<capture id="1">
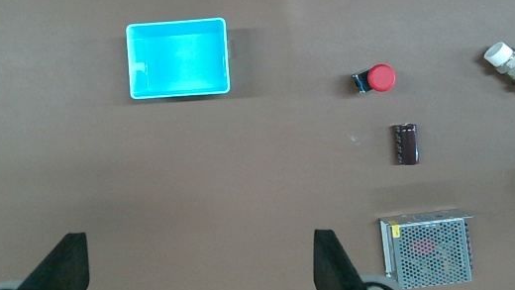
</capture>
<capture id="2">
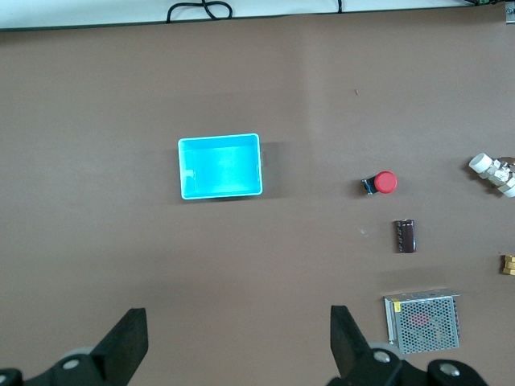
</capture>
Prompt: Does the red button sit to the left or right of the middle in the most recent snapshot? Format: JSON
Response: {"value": "right"}

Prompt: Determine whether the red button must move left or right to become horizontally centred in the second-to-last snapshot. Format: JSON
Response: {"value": "left"}

